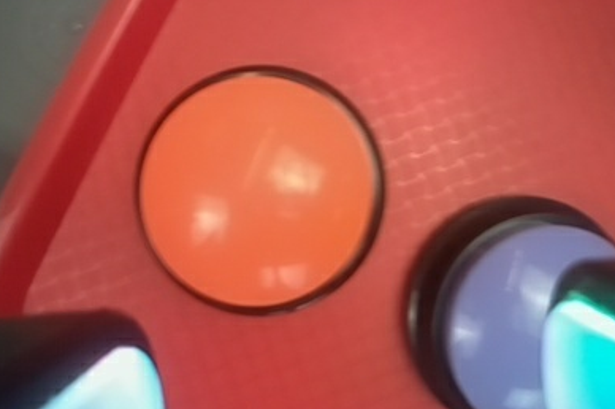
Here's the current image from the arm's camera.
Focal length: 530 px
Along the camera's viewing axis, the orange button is 16 centimetres out.
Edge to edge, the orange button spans 7 centimetres.
